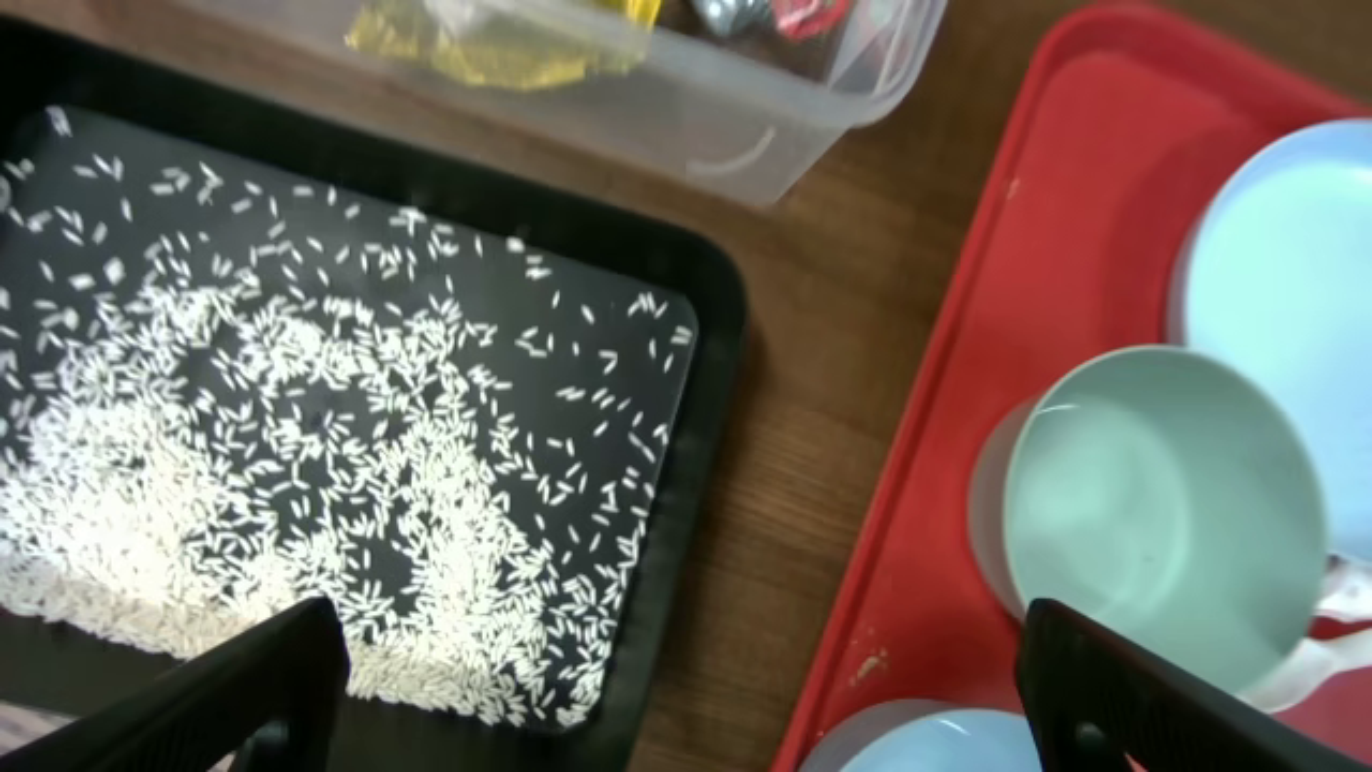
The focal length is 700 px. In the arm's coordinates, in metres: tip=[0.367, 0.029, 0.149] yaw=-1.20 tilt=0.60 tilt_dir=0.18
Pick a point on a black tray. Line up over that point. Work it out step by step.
Black tray: at (69, 672)
Going straight down, the gripper lands at: (629, 537)
Error right in the picture ≈ -0.168 m
Error up in the picture ≈ -0.038 m
Picture right, in the arm's axes = (cos(yaw), sin(yaw)) = (cos(-1.20), sin(-1.20)) = (0.362, -0.932)
Picture up, in the arm's axes = (-sin(yaw), cos(yaw)) = (0.932, 0.362)
Move = error right × picture right + error up × picture up = -0.168 × (0.362, -0.932) + (-0.038) × (0.932, 0.362) = (-0.096, 0.143) m
Goal = tip + move = (0.367, 0.029) + (-0.096, 0.143) = (0.271, 0.172) m
Distance to move = √((-0.096)² + 0.143²) = 0.172 m
Already lined up (within 0.02 m)? 0.172 ≥ 0.02, so no
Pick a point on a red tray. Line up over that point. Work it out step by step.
Red tray: at (1150, 106)
Going straight down, the gripper lands at: (629, 537)
Error right in the picture ≈ 0.222 m
Error up in the picture ≈ 0.183 m
Picture right, in the arm's axes = (cos(yaw), sin(yaw)) = (cos(-1.20), sin(-1.20)) = (0.362, -0.932)
Picture up, in the arm's axes = (-sin(yaw), cos(yaw)) = (0.932, 0.362)
Move = error right × picture right + error up × picture up = 0.222 × (0.362, -0.932) + 0.183 × (0.932, 0.362) = (0.251, -0.141) m
Goal = tip + move = (0.367, 0.029) + (0.251, -0.141) = (0.618, -0.112) m
Distance to move = √(0.251² + (-0.141)²) = 0.288 m
Already lined up (within 0.02 m)? 0.288 ≥ 0.02, so no
